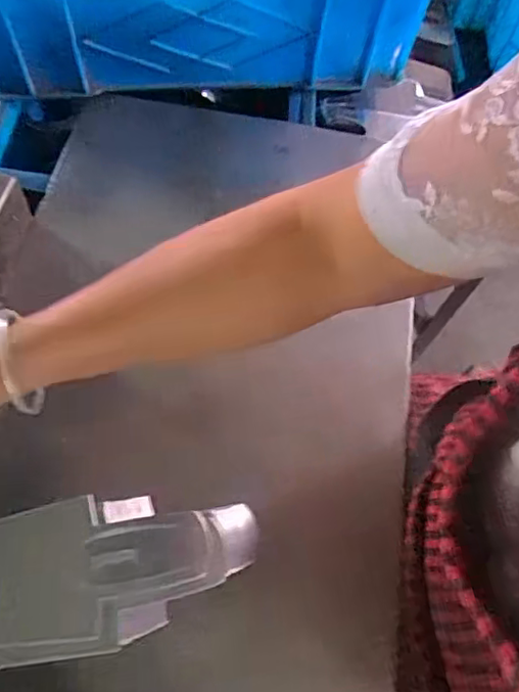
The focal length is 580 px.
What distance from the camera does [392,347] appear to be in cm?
48.0

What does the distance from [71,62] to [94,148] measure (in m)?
0.088

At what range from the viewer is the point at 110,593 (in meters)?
0.372

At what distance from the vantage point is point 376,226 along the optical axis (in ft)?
0.908

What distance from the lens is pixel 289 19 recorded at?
50.8cm

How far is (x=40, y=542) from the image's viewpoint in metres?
0.371

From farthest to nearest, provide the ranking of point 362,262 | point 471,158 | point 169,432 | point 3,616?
point 169,432 → point 3,616 → point 362,262 → point 471,158

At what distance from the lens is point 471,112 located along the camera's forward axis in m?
0.243

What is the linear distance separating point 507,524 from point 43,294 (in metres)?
0.392

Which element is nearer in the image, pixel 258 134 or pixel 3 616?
pixel 3 616

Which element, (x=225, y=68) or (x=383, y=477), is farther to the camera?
(x=225, y=68)

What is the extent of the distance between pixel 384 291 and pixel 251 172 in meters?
0.273

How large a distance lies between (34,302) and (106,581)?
0.790ft

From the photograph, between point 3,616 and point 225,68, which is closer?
point 3,616

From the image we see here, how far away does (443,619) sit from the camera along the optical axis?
379mm

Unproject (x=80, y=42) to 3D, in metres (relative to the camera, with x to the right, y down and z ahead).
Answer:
(-0.168, -0.284, 0.502)

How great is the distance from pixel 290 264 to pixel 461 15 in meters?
0.724

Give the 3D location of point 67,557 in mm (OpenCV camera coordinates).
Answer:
(-116, 123, 373)

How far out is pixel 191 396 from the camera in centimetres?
47.2

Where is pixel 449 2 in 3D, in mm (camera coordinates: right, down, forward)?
(281, -507, 799)

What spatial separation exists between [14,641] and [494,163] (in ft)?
1.160

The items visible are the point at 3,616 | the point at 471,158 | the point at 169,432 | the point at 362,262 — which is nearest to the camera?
the point at 471,158

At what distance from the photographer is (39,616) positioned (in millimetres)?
360
